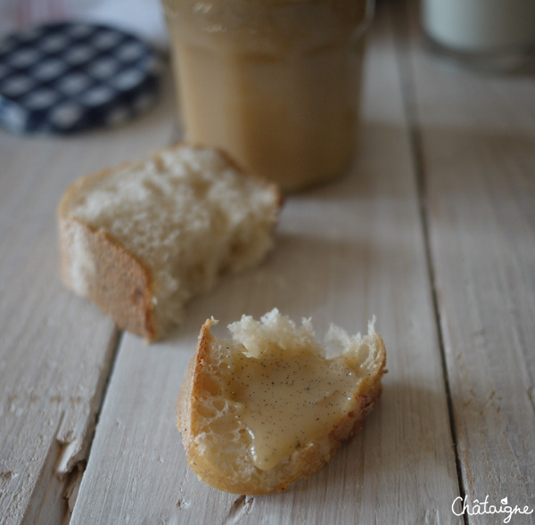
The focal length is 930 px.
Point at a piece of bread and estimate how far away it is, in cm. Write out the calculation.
Location: (161, 233)
Edge pixels: (61, 274), (275, 188)
Size in the image = sqrt((275 - 61)^2 + (274 - 188)^2) = 231 px
Actual size ≈ 7.6 cm
Distance = focal length * actual size / size in the image = 930 * 7.6 / 231 = 30.6 cm
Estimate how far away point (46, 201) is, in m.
0.352
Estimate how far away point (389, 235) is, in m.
0.332
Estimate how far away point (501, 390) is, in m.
0.274
